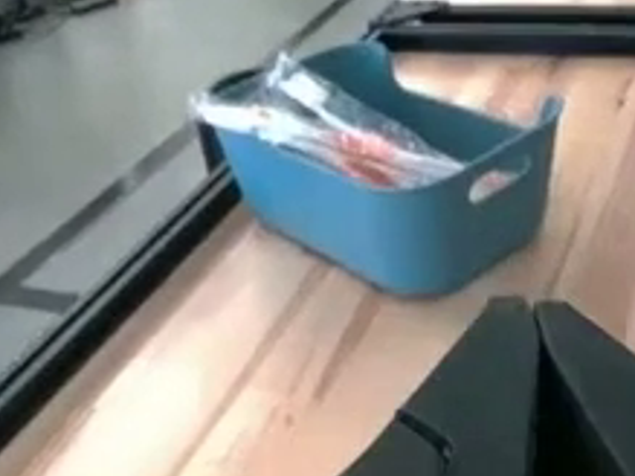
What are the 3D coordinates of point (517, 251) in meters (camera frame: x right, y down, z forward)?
(0.118, 0.008, 0.541)

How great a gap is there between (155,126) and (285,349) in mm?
2607

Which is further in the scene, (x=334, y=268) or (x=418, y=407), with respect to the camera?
(x=334, y=268)

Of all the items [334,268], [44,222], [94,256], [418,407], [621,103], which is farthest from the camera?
[44,222]

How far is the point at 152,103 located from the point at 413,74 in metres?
2.508

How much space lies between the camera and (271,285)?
21.96 inches

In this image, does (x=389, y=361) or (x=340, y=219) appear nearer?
(x=389, y=361)

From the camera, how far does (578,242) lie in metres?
0.539

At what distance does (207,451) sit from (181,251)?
179 millimetres

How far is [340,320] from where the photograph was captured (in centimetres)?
51.7

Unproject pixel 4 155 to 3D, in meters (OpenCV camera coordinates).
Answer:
(-0.952, -0.259, 3.042)

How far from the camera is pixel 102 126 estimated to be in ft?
10.180

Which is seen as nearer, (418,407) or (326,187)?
(418,407)

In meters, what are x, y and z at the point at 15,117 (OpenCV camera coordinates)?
(-0.997, -0.409, 3.298)

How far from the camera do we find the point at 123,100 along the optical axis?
3.278 metres

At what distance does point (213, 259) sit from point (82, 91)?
9.751ft

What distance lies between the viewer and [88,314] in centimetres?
53.7

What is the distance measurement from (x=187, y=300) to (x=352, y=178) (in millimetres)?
120

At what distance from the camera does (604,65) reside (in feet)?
2.453

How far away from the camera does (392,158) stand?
538 mm

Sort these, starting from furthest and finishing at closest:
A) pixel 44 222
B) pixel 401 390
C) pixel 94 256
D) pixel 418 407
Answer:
pixel 44 222 → pixel 94 256 → pixel 401 390 → pixel 418 407

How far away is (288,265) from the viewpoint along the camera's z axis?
57.3cm

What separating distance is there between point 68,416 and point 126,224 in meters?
2.049
